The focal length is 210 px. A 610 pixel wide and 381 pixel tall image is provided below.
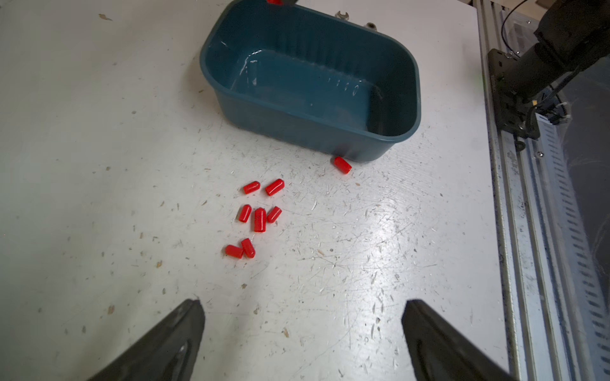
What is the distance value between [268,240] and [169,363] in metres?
0.147

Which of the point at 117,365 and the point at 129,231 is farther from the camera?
the point at 129,231

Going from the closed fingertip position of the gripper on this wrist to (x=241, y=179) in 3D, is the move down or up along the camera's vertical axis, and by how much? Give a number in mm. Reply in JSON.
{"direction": "up", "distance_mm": 60}

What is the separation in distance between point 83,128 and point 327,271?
302 mm

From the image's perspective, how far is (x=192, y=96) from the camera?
272mm

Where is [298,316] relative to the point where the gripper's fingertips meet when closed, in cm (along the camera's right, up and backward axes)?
(-0.5, -6.2, -10.5)

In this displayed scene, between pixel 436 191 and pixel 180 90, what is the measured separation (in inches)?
14.02

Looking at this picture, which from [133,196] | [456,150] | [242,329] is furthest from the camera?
[456,150]

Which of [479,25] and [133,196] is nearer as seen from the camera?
[133,196]

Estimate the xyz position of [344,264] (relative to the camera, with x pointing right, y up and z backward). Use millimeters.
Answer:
(43, -75, -226)

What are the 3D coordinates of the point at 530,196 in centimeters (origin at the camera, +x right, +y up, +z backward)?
(32.4, -1.2, -30.4)

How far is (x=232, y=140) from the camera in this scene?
25.9 centimetres

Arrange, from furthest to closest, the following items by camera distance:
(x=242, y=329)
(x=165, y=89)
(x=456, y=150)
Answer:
1. (x=456, y=150)
2. (x=165, y=89)
3. (x=242, y=329)

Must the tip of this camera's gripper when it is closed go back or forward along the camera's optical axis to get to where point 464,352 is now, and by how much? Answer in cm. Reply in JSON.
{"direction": "back", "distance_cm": 3.1}

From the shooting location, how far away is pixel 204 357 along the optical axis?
0.177 meters

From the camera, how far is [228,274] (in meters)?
0.203

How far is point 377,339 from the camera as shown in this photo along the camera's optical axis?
0.205 meters

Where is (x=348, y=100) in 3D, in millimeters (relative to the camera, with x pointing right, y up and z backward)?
(65, 120, -314)

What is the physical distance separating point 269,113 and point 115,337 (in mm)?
224

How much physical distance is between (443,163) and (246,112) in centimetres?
27.4

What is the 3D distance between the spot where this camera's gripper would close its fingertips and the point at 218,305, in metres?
0.134

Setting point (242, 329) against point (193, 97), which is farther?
point (193, 97)

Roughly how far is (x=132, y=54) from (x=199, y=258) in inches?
10.71

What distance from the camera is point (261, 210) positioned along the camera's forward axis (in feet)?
0.729

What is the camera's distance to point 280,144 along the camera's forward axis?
0.881 ft

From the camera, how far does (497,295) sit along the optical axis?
24.3 cm

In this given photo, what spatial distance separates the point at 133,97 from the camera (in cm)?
25.7
